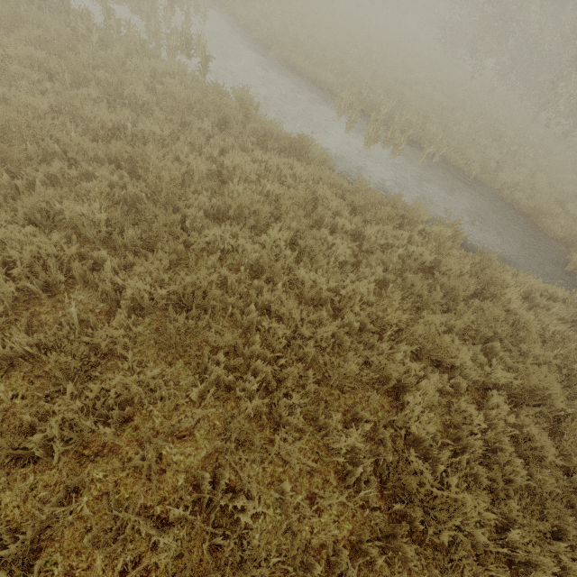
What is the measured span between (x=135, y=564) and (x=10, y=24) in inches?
409

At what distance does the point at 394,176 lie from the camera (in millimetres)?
8992

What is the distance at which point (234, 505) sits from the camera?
2863 millimetres

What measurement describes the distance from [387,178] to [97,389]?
877 cm

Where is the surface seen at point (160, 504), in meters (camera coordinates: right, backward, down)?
(-1.20, -2.70, 2.02)

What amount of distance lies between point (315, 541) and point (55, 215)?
5305 millimetres

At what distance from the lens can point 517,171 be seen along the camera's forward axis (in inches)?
457

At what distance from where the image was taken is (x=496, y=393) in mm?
4250

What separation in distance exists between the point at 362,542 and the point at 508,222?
1025 cm

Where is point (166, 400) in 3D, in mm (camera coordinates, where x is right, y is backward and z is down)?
(-1289, -3045, 1185)

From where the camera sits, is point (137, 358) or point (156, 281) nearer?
point (137, 358)

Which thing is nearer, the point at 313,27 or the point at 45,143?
the point at 45,143

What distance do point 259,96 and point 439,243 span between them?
780cm

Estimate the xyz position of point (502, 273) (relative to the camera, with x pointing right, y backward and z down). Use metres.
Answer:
(4.58, -6.17, -0.32)

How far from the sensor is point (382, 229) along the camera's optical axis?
236 inches

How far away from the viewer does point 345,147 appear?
9250mm

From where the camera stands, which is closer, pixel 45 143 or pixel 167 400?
pixel 167 400

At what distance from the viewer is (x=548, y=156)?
1420cm

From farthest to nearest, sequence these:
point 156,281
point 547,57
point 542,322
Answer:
1. point 547,57
2. point 542,322
3. point 156,281

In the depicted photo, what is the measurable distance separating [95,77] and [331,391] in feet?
27.5

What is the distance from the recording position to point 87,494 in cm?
260

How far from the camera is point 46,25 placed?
7133 millimetres

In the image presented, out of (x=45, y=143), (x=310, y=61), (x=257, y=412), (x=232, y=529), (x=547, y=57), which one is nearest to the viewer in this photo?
(x=232, y=529)
